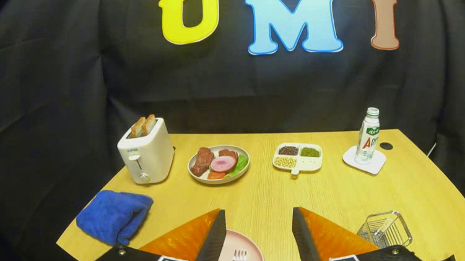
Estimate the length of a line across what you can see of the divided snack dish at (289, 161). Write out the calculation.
Physical span ≈ 16.4 cm
Edges: (273, 157), (322, 161)
Span in pixels = sqrt((322 - 273)^2 + (161 - 157)^2) = 49 px
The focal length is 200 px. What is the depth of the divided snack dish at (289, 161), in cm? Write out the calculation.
Distance = focal length * physical span / span in pixels = 200 * 16.4 / 49 = 66.9 cm
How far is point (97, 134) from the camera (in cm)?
90.4
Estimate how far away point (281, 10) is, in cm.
66.1
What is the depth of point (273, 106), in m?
0.85
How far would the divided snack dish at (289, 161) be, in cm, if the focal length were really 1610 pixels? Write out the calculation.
Distance = focal length * physical span / span in pixels = 1610 * 16.4 / 49 = 538.9 cm
